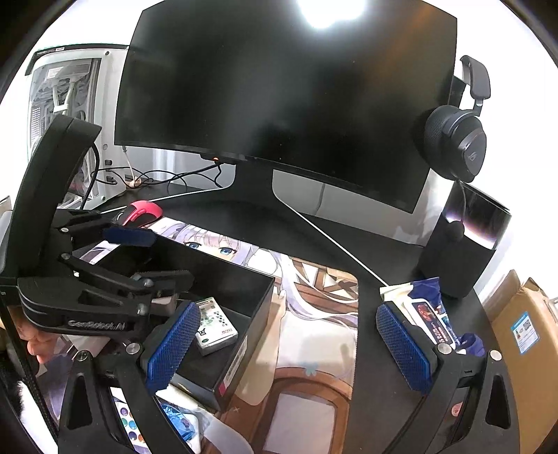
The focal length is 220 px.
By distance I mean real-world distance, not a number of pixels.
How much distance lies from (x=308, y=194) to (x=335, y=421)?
1.444 ft

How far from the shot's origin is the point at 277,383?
0.559 ft

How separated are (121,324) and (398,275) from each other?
393 mm

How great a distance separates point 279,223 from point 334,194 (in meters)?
0.148

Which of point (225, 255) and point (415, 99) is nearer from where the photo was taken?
point (415, 99)

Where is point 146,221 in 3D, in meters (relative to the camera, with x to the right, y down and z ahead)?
(-0.272, -0.041, 0.343)

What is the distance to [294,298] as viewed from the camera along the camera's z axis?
0.886 ft

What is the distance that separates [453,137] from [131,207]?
49.5 cm

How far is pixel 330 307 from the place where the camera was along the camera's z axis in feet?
0.874

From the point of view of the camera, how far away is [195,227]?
14.52 inches

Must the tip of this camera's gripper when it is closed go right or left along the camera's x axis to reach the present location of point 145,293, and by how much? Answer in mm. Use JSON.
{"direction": "left", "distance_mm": 92}

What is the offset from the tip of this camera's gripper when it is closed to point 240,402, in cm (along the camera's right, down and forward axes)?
(-4.4, 10.4, 1.9)

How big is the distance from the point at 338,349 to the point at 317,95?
30.8 cm

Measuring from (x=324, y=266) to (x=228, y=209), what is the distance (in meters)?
0.244

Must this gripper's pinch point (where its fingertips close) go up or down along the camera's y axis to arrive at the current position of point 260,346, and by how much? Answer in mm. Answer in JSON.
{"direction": "down", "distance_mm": 71}

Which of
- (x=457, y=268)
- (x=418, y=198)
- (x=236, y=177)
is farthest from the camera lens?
(x=236, y=177)

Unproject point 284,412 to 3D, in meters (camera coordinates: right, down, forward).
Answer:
(-0.004, 0.149, 0.146)

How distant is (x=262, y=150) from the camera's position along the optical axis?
10.94 inches

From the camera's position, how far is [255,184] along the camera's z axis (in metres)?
0.465

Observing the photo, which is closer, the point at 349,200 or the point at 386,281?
the point at 386,281

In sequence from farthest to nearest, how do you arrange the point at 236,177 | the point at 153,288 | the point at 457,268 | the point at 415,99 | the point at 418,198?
the point at 236,177, the point at 457,268, the point at 418,198, the point at 415,99, the point at 153,288

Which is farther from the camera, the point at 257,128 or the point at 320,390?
the point at 257,128

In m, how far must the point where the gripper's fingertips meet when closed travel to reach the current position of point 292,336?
0.113

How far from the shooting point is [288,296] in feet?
0.892

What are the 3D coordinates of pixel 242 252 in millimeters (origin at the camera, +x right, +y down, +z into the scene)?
(-73, 15, 333)

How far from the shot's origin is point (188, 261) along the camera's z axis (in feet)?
0.705

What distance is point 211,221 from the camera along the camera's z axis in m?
0.394
